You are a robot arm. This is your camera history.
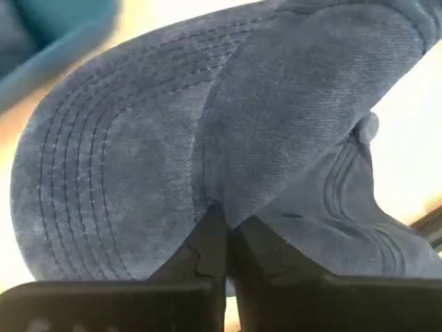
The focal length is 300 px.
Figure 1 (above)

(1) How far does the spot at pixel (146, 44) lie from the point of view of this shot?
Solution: About 4.4 inches.
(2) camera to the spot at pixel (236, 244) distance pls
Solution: About 3.3 inches.
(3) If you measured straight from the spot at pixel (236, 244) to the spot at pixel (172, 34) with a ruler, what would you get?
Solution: About 3.2 inches.
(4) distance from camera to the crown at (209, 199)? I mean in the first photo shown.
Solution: About 4.3 inches.
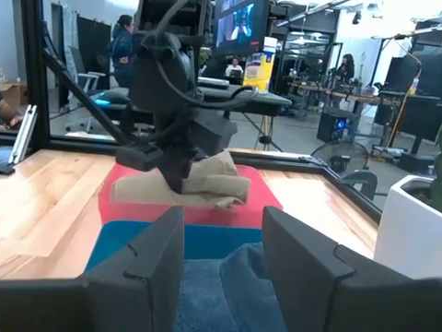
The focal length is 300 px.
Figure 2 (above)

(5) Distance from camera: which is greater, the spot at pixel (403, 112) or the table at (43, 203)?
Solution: The spot at pixel (403, 112).
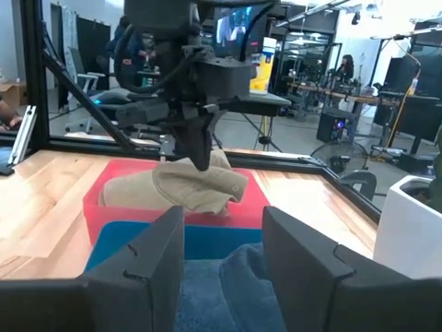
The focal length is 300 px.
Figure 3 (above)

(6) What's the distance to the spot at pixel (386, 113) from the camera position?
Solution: About 151.2 inches.
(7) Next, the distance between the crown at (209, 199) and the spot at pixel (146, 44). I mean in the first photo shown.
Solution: About 2.5 inches.
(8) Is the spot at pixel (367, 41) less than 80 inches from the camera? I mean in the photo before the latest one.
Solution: No.
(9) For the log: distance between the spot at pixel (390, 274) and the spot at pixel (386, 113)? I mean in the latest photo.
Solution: About 170.2 inches.
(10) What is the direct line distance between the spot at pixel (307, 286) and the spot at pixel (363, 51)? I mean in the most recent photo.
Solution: About 201.9 inches.
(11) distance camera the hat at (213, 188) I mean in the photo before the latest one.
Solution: About 16.8 inches.
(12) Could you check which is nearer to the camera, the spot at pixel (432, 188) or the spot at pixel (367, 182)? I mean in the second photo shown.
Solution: The spot at pixel (432, 188).
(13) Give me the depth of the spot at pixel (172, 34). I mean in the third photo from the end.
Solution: About 4.4 inches.
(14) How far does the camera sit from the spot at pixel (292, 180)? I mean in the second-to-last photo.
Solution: About 29.1 inches.
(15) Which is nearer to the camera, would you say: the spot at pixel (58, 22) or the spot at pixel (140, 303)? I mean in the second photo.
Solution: The spot at pixel (140, 303).
